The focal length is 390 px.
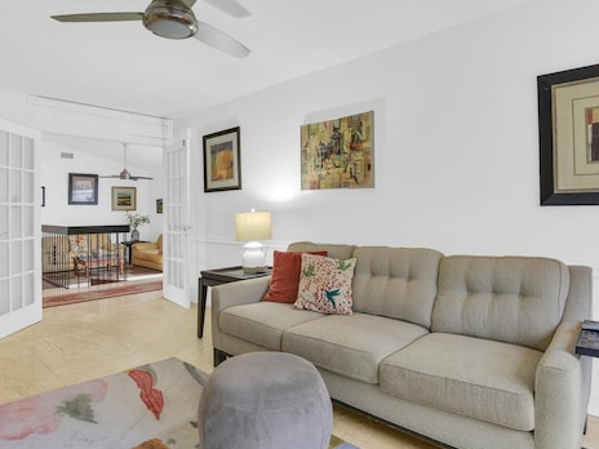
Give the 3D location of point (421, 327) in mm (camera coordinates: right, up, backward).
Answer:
(747, -625, -2460)

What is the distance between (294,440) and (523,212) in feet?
6.55

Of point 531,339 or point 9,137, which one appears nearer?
point 531,339

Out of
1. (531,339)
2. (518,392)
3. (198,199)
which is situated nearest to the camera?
(518,392)

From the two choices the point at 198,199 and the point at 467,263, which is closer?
the point at 467,263

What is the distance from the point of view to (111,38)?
2.84 metres

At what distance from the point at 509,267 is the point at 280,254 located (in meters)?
1.60

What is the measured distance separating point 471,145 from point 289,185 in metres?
1.77

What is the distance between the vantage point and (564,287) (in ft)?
6.95

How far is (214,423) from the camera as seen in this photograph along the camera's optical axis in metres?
1.56

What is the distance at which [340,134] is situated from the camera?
3.46 m

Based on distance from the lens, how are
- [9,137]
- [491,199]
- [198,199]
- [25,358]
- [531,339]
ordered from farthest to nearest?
1. [198,199]
2. [9,137]
3. [25,358]
4. [491,199]
5. [531,339]

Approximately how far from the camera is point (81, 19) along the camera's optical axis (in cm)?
200

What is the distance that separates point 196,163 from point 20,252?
219 cm

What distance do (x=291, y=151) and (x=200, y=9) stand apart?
1.66 m

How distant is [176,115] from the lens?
5.26 meters

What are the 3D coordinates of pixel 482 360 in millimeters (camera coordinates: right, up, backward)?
(857, -636, -1899)

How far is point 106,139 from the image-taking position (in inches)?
195

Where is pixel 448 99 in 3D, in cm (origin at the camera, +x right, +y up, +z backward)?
(108, 91, -283)

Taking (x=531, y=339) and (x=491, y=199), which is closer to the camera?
(x=531, y=339)

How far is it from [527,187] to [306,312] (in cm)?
166

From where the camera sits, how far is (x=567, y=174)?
2.38m

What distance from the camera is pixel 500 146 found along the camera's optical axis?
8.63 feet
